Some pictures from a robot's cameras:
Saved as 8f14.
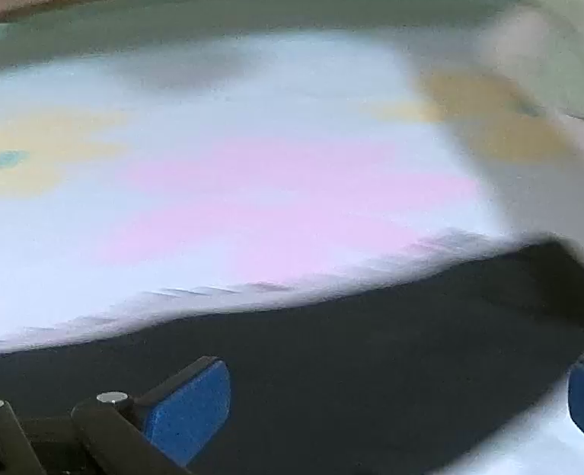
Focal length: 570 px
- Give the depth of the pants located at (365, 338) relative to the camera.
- 0.32m
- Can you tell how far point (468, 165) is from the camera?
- 0.49m
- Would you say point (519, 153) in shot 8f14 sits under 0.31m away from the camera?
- no
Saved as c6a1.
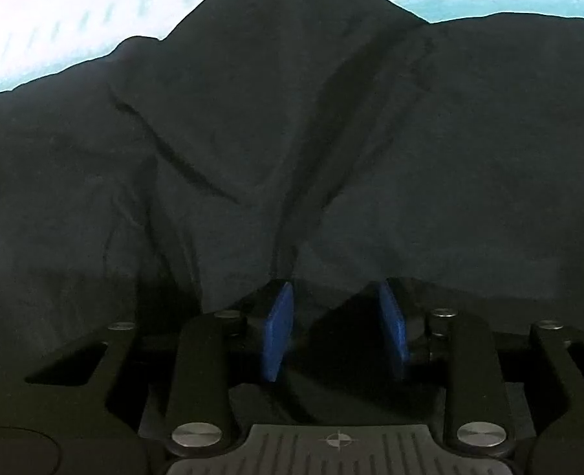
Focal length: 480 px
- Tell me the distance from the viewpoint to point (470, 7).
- 0.23m
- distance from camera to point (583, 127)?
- 0.19m
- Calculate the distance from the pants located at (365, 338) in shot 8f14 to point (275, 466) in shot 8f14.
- 0.09m
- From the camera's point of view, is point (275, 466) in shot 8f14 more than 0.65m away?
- no
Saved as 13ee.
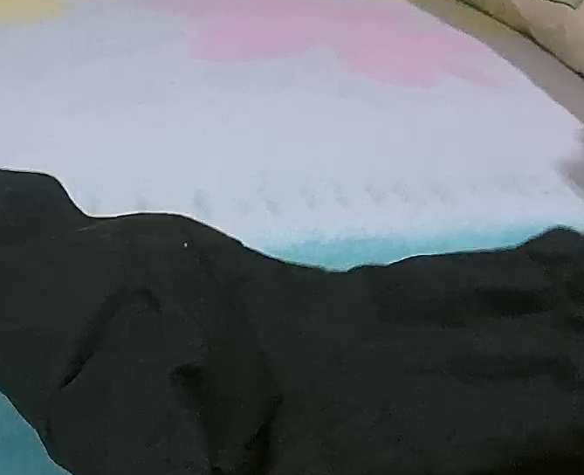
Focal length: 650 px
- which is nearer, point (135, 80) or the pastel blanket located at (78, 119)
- the pastel blanket located at (78, 119)
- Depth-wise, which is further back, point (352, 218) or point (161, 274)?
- point (352, 218)
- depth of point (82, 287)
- 0.16m
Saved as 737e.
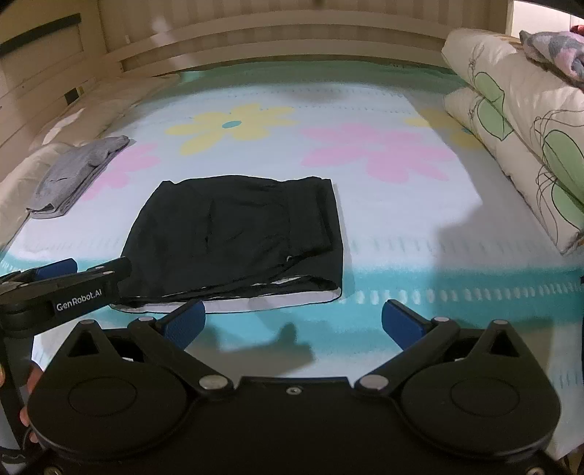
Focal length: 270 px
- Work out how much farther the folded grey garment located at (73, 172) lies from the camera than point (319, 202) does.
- 0.11m
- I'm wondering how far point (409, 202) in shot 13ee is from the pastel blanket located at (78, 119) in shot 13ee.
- 0.20m
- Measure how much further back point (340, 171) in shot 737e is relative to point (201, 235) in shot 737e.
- 0.09m
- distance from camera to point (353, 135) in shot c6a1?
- 0.19m
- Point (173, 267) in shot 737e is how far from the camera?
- 0.32m
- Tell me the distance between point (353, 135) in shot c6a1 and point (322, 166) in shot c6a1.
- 0.02m
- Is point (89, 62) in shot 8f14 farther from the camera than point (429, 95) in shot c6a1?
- yes
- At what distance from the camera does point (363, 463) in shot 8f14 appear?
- 0.26m
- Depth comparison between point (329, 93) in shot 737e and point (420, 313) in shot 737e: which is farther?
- point (329, 93) in shot 737e
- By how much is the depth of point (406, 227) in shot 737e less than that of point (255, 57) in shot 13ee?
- 0.14m
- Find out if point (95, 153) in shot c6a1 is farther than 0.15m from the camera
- yes
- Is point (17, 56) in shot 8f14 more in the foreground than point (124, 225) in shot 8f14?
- no
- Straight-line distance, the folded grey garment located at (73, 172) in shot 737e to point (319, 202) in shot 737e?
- 0.61m
